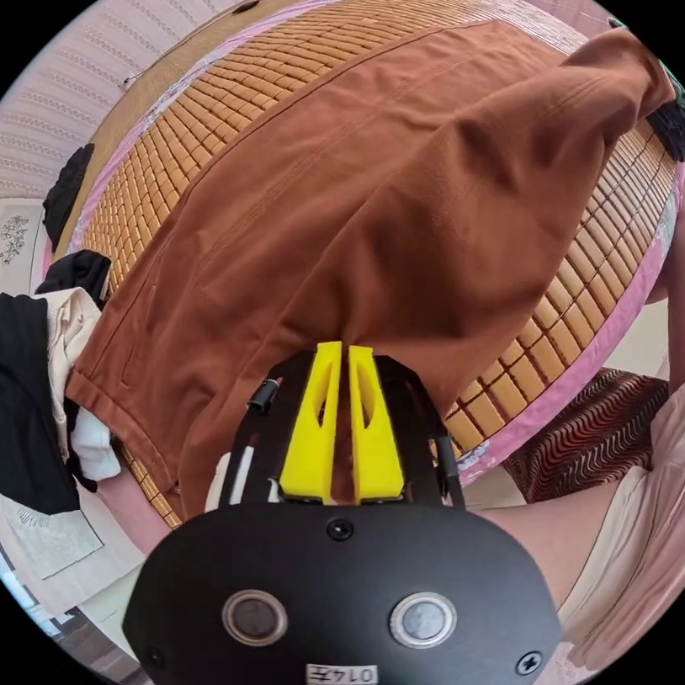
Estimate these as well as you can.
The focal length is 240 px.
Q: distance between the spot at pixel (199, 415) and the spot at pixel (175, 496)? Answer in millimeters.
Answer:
~150 mm
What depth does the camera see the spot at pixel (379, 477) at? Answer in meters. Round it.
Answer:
Maybe 0.06 m.
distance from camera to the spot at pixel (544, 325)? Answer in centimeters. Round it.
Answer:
The spot at pixel (544, 325) sits about 15 cm away.
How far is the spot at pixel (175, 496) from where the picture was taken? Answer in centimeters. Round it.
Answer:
Its depth is about 22 cm.
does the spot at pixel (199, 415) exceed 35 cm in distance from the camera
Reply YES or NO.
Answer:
NO
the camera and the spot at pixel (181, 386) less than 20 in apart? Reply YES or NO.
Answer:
YES
